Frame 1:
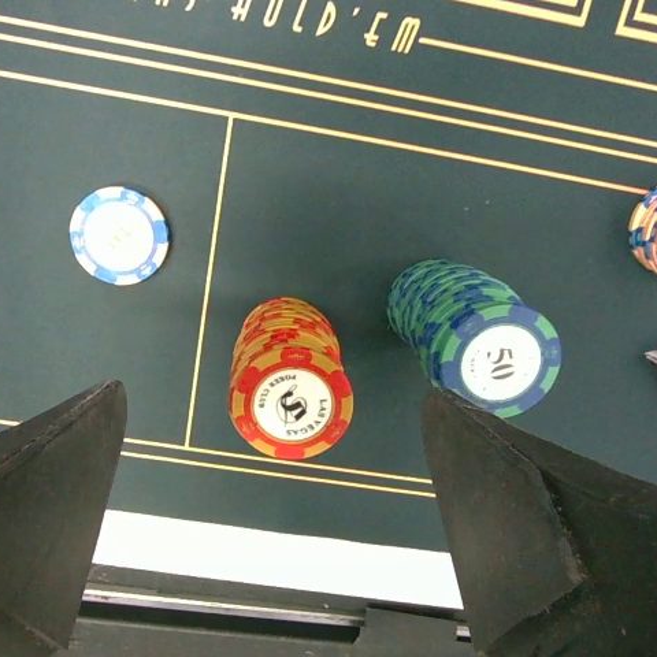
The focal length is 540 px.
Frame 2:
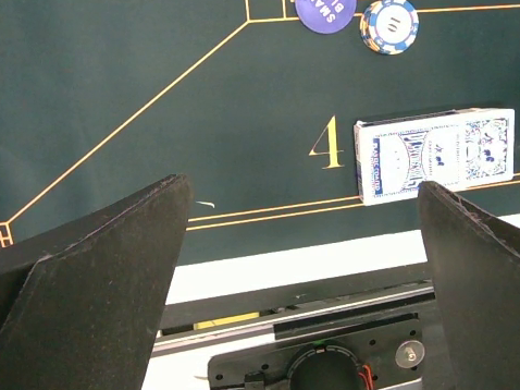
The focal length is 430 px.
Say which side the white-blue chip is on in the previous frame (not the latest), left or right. Left.
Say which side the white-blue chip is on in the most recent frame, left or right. Right.
